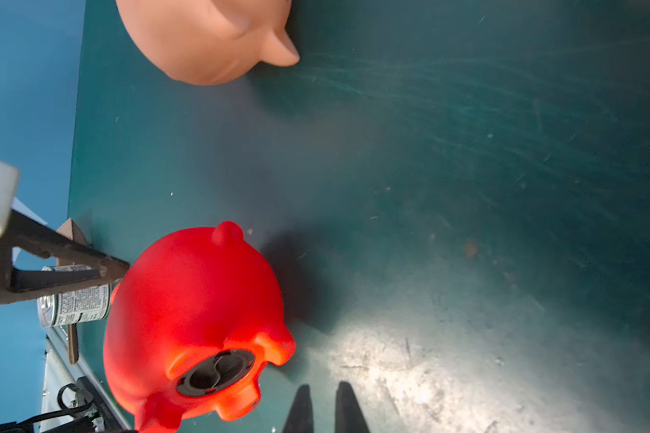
The glossy red piggy bank seen at 195,335 is roughly 10.1 centimeters across.
The glossy red piggy bank seen at 195,335 has a depth from the camera of 16.4 centimeters.
